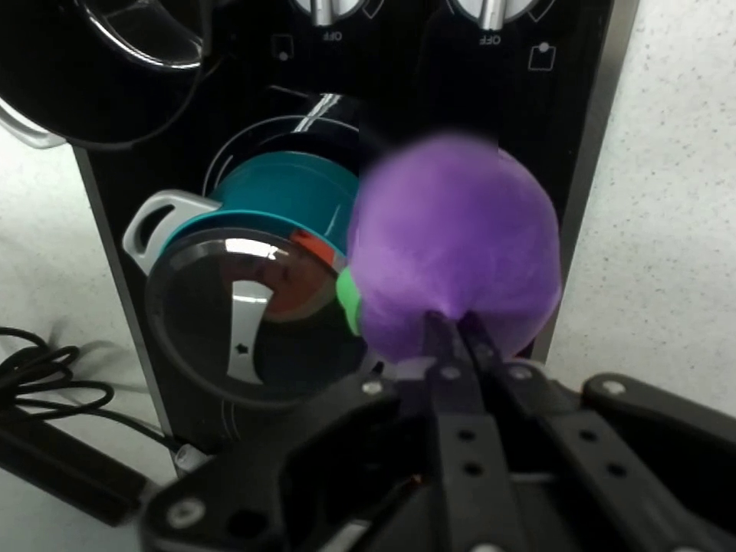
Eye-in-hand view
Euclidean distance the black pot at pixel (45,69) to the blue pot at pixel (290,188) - 12.2 cm
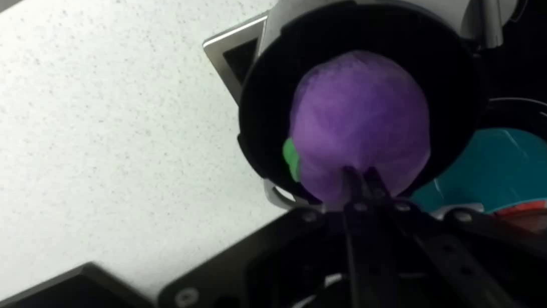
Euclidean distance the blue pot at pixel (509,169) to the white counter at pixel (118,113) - 27.2 cm
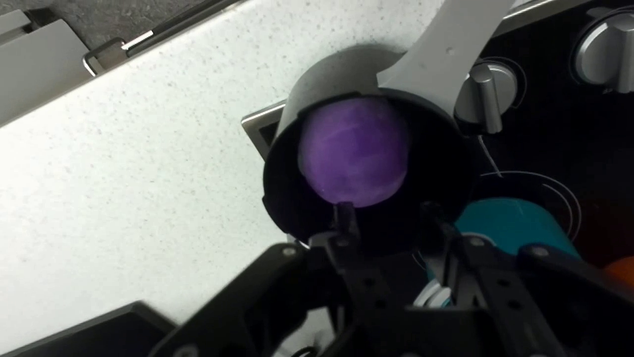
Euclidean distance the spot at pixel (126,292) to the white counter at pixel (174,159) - 22.4 cm
